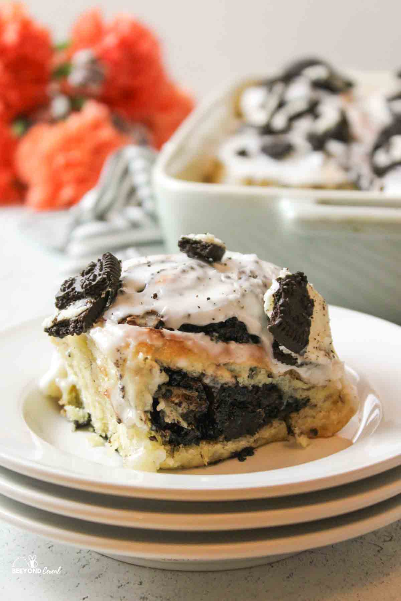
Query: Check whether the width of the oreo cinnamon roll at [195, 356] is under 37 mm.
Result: no
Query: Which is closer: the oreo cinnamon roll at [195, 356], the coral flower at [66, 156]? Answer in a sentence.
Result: In the depth comparison of the oreo cinnamon roll at [195, 356] and the coral flower at [66, 156], the closer one is the oreo cinnamon roll.
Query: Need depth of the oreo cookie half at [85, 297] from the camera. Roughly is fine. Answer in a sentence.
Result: The oreo cookie half at [85, 297] is at a depth of 334 mm.
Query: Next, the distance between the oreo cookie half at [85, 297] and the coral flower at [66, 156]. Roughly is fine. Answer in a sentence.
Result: Measured in 3D, the distance from the oreo cookie half at [85, 297] to the coral flower at [66, 156] is 332 mm.
